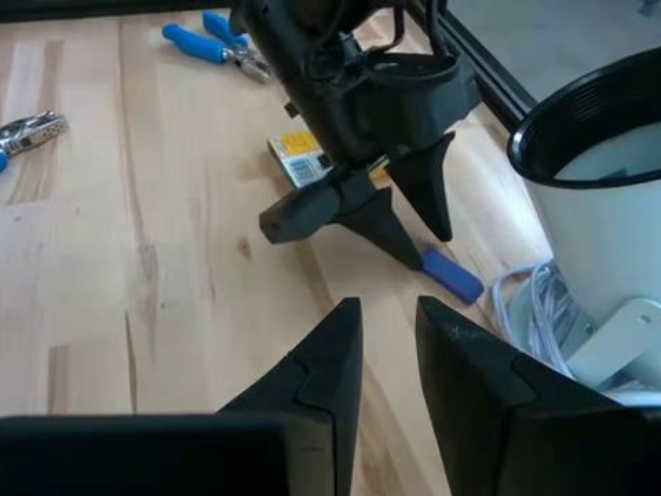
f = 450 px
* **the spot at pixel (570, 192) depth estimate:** 176 millimetres
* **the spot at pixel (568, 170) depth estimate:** 245 millimetres
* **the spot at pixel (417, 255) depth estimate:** 328 millimetres
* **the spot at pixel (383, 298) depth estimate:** 319 millimetres
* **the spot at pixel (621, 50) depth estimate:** 2391 millimetres
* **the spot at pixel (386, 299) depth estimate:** 318 millimetres
